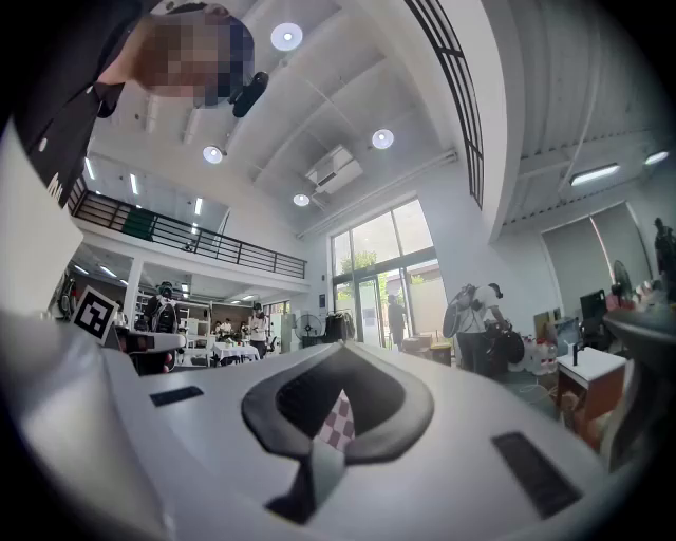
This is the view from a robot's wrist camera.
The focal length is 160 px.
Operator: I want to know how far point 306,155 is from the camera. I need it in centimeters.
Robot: 441.6 cm.
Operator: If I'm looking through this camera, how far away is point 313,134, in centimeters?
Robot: 375.4 cm.
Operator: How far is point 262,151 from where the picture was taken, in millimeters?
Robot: 4149 mm.
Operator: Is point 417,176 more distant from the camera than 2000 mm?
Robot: Yep.
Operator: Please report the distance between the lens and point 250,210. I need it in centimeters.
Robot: 521.7 cm.
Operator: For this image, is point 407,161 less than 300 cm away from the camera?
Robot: Nope.
